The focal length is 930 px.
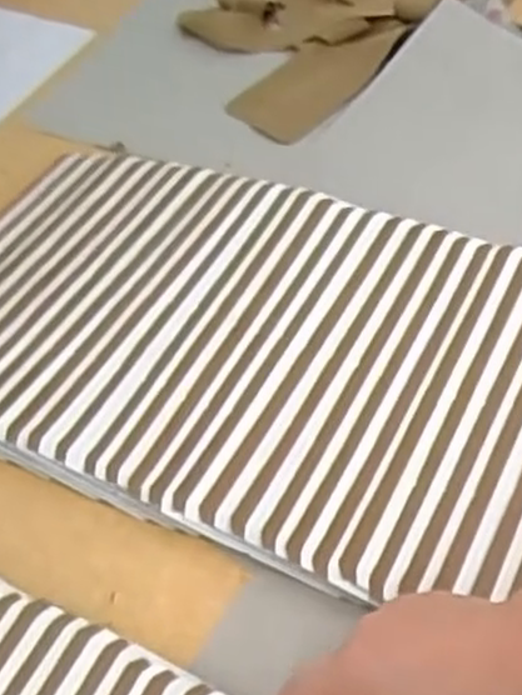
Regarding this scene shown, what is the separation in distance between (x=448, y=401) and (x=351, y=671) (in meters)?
0.236

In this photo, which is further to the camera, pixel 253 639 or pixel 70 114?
pixel 70 114

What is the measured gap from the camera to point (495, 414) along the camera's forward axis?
59.5 cm

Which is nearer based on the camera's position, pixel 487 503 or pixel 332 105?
pixel 487 503

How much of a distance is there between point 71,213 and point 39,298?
0.099 metres

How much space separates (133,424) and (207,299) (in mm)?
115

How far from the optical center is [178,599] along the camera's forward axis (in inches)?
20.78

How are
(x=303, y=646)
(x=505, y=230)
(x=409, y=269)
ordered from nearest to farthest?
(x=303, y=646)
(x=409, y=269)
(x=505, y=230)

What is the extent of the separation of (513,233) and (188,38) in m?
0.373

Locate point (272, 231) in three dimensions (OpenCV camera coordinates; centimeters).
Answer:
(0.9, -8.8, 70.1)

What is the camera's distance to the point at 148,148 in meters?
0.827

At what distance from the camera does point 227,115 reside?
82.2 centimetres

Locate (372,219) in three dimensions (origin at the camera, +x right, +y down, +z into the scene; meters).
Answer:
(0.085, -0.098, 0.702)

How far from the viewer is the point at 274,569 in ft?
1.753

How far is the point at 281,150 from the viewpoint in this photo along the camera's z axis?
78.5 centimetres

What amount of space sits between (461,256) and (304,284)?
0.115 m

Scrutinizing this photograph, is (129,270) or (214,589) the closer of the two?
(214,589)

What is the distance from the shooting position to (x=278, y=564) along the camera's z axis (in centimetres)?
53.0

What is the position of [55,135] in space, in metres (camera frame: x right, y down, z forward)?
(-0.180, -0.187, 0.817)

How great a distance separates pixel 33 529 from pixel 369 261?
297mm

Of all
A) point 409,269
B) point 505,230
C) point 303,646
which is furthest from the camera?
point 505,230

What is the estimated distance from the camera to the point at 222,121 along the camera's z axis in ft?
2.686

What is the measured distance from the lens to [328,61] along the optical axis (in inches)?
33.57
